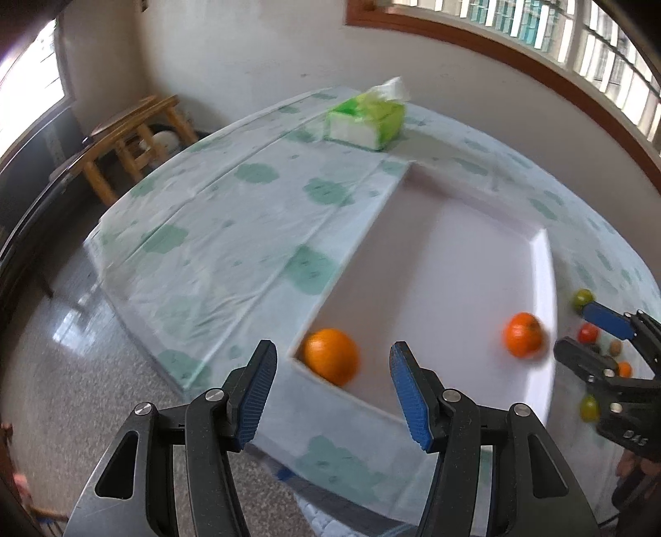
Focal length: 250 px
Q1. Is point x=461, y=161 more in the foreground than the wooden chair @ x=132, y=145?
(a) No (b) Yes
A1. (b) Yes

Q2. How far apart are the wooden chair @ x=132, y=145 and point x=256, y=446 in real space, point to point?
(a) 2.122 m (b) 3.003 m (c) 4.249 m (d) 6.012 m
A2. (a) 2.122 m

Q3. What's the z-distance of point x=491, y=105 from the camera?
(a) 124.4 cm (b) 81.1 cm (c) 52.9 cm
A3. (c) 52.9 cm

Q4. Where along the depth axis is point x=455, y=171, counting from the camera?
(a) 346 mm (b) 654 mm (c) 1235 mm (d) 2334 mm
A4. (a) 346 mm

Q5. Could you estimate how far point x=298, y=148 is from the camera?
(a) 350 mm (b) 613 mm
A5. (a) 350 mm

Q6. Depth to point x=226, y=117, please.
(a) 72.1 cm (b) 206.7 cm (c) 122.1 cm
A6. (c) 122.1 cm

